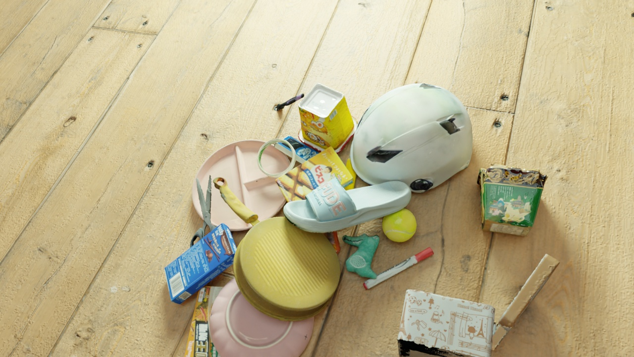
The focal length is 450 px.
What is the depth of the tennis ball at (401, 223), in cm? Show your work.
Edge pixels: (382, 225), (416, 225)
True span ≈ 6.7 cm
Span in the image = 416 − 382 = 34 px
Distance from the camera = focal length × true span ÷ span in the image = 450 × 6.7 ÷ 34 = 88.7 cm
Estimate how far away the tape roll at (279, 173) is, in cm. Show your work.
Edge pixels: (276, 138), (276, 178)
True span ≈ 8.6 cm
Span in the image = 178 − 138 = 40 px
Distance from the camera = focal length × true span ÷ span in the image = 450 × 8.6 ÷ 40 = 96.8 cm
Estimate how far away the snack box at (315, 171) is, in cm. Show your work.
Edge pixels: (285, 199), (350, 164)
True span ≈ 15.2 cm
Span in the image = √((350 − 285)² + (199 − 164)²) = 74 px
Distance from the camera = focal length × true span ÷ span in the image = 450 × 15.2 ÷ 74 = 92.4 cm
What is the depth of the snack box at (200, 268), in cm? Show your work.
Edge pixels: (168, 290), (233, 239)
True span ≈ 16.1 cm
Span in the image = √((233 − 168)² + (290 − 239)²) = 83 px
Distance from the camera = focal length × true span ÷ span in the image = 450 × 16.1 ÷ 83 = 87.3 cm
